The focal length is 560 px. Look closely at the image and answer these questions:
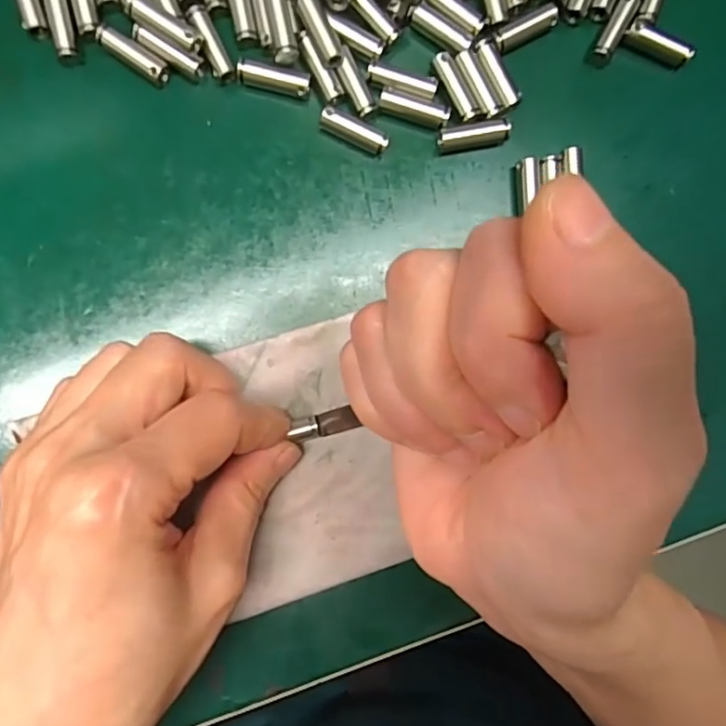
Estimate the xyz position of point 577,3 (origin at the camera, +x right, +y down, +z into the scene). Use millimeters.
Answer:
(76, -127, 197)

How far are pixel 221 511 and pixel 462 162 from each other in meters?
0.144

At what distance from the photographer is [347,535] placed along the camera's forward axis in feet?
0.615

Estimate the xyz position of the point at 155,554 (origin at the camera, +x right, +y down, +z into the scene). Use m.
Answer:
(-0.049, 0.045, 0.130)

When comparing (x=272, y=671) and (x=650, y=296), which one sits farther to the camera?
(x=272, y=671)

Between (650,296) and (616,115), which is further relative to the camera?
(616,115)

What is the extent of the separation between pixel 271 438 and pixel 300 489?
27 millimetres

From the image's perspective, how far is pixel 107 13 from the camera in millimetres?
185

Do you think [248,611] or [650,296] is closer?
[650,296]

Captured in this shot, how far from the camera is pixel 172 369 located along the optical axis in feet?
0.508

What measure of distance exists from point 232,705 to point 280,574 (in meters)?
0.048

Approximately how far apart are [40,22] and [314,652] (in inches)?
9.08

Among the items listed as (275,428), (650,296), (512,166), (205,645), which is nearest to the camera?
(650,296)

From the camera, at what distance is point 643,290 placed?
8.6 cm

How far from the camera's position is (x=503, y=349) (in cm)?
10.0

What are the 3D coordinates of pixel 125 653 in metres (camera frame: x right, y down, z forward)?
(-0.054, 0.066, 0.126)

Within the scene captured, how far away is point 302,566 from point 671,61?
222 mm

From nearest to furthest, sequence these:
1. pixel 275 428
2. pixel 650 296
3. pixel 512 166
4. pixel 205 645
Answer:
pixel 650 296 < pixel 205 645 < pixel 275 428 < pixel 512 166

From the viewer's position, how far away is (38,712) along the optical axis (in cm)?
12.2

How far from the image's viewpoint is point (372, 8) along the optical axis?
0.623 ft

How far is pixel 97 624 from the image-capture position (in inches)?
4.85

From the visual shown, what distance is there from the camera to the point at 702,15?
0.214 meters

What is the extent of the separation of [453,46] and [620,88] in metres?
0.065
